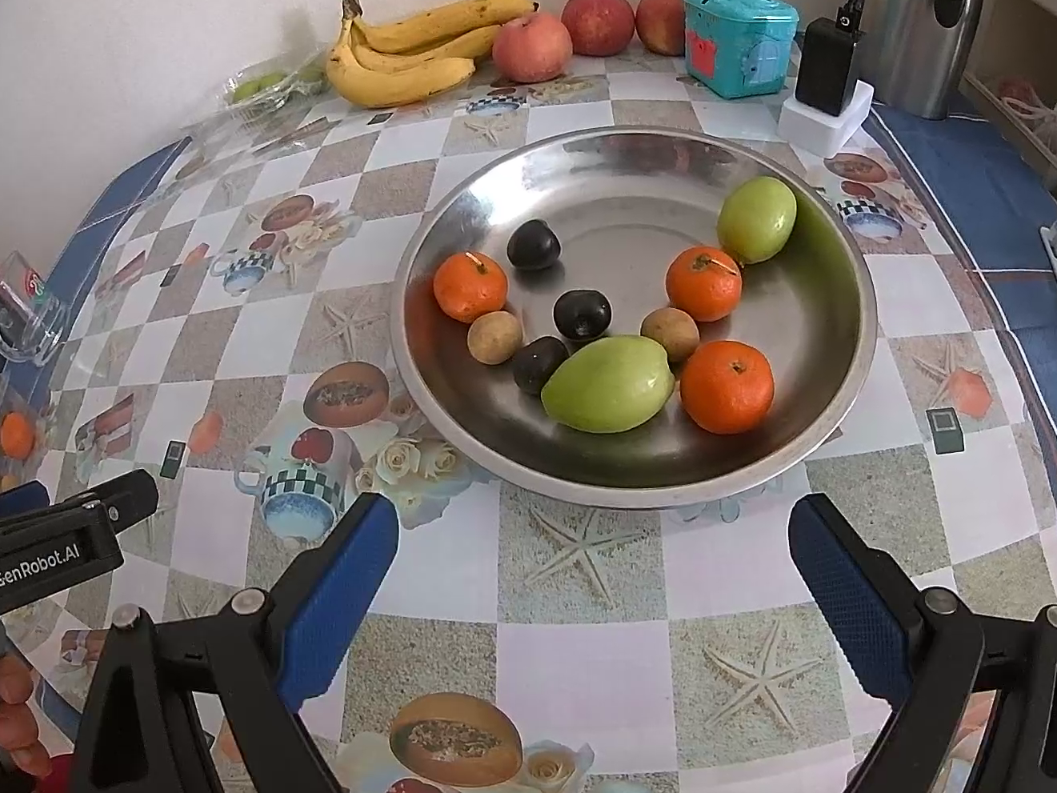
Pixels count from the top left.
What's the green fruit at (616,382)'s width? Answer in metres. 0.037m
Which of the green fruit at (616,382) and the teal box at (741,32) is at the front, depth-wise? the green fruit
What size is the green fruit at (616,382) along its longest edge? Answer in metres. 0.053m
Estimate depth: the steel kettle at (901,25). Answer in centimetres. 31.1cm
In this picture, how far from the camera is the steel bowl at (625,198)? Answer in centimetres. 29.2cm
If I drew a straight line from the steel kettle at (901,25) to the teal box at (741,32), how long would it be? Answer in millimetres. 187mm
